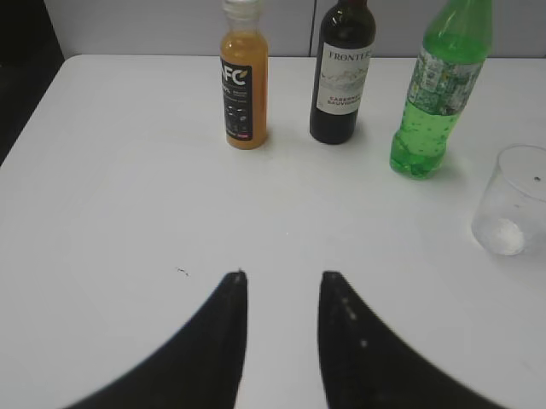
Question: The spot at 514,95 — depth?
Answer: 26.2 inches

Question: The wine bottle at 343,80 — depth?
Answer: 18.6 inches

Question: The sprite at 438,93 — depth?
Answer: 16.3 inches

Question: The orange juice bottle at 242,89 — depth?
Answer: 18.6 inches

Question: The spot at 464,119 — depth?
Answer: 24.0 inches

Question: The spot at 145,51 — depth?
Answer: 27.0 inches

